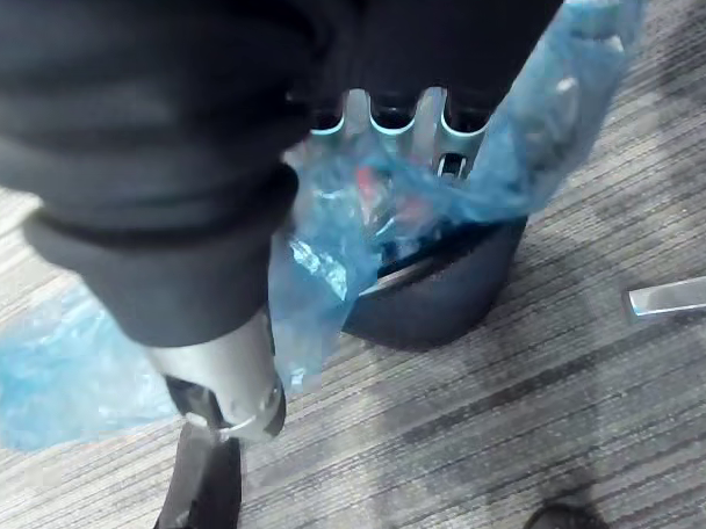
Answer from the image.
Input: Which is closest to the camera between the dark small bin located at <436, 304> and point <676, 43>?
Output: the dark small bin located at <436, 304>
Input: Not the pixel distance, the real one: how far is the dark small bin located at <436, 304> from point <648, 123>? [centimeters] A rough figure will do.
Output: 33 centimeters
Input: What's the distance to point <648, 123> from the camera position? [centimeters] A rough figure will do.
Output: 37 centimeters
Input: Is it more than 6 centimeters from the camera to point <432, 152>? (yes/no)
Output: yes
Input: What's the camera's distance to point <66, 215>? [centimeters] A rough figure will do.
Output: 5 centimeters
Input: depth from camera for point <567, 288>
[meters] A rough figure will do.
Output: 0.32 meters
